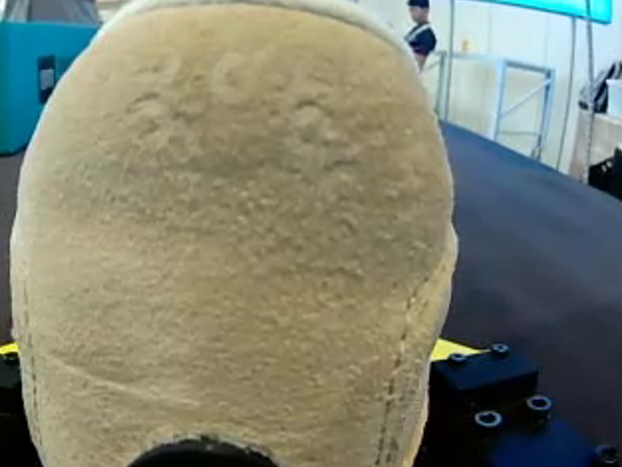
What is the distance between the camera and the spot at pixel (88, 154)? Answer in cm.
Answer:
4.7 cm.
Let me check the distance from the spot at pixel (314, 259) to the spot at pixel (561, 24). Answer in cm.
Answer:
355.5 cm.
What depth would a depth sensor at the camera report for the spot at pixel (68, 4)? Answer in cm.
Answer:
98.5 cm.
